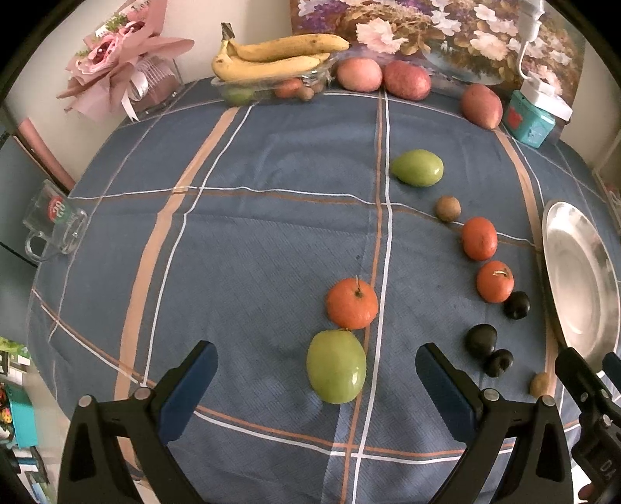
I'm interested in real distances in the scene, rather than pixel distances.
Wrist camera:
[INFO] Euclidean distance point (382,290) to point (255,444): 0.154 m.
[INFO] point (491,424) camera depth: 0.047 m.
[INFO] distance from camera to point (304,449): 0.138 m.
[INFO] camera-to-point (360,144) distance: 0.239 m.
